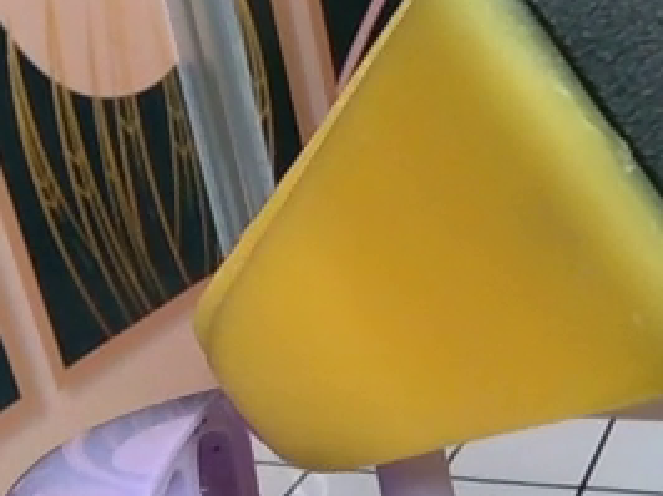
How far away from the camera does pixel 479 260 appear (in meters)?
0.069

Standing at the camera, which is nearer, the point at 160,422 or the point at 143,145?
the point at 160,422

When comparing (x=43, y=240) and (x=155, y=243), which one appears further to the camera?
(x=155, y=243)

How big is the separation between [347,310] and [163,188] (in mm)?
731

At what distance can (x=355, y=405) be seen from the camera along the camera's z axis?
78 mm

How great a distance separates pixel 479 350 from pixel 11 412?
2.036 ft

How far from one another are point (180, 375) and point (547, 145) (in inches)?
29.67

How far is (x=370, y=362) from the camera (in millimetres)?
76

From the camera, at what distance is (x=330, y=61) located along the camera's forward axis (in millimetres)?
792

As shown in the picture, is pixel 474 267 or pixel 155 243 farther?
pixel 155 243

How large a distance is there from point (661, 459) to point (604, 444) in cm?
4.4

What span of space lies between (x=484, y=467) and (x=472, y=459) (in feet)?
0.053

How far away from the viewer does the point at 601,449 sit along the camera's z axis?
0.657 metres

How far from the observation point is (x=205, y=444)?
78mm

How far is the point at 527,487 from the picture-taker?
2.064 ft

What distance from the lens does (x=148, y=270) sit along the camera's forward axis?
769 mm

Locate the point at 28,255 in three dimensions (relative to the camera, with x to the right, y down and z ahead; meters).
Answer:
(-0.202, 0.006, 0.665)

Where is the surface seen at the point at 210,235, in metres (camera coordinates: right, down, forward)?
(-0.102, -0.009, 0.843)

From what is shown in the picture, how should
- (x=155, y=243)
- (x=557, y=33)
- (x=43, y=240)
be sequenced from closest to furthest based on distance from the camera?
(x=557, y=33), (x=43, y=240), (x=155, y=243)

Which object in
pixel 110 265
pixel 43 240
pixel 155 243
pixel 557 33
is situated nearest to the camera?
pixel 557 33

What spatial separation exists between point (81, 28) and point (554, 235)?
69.9 centimetres

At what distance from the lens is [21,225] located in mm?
660

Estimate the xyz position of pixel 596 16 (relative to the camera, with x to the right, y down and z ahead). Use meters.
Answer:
(0.017, -0.015, 0.064)
